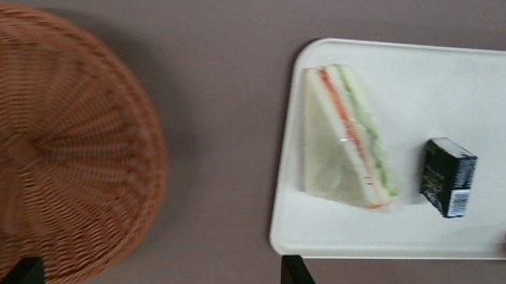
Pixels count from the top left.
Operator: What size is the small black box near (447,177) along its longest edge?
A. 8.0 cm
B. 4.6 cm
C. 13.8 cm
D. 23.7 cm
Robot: A
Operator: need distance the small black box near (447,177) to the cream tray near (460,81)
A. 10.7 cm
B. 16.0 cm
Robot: A
